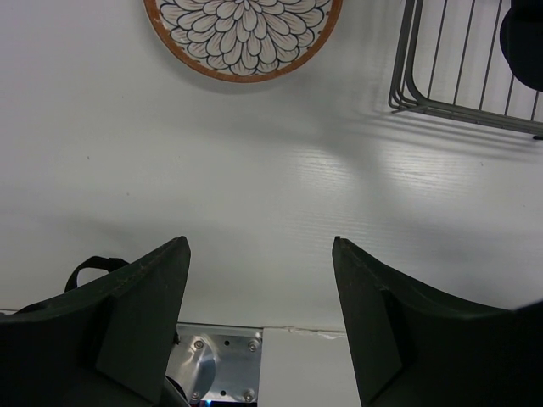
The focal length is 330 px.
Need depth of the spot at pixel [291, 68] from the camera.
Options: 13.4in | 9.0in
13.4in
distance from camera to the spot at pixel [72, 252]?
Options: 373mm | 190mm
373mm
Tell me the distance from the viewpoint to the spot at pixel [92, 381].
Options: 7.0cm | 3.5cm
7.0cm
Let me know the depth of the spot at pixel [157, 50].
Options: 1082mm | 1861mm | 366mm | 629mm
366mm
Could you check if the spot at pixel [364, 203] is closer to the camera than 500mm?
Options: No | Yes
Yes
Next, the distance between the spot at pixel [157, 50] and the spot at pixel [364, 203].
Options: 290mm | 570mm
290mm
